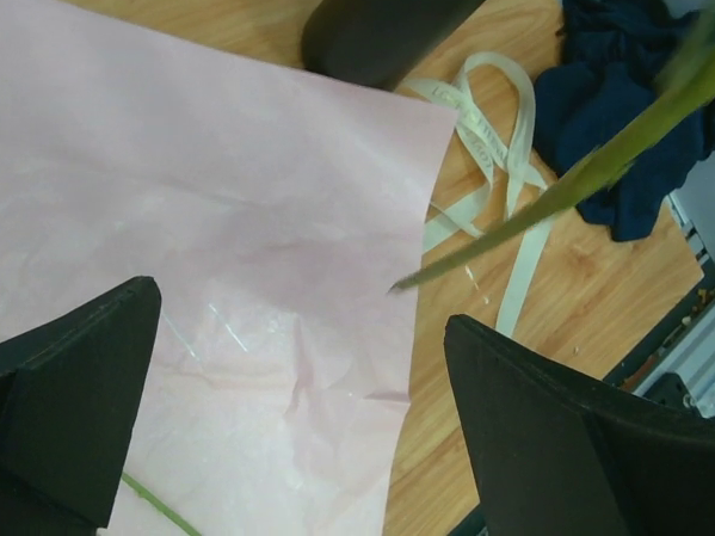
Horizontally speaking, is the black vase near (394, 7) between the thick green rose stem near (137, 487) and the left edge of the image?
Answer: no
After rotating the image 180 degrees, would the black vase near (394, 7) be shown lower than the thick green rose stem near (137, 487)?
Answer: yes
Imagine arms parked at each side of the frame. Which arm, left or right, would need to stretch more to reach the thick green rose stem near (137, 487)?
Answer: right
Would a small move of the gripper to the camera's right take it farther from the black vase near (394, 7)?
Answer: no
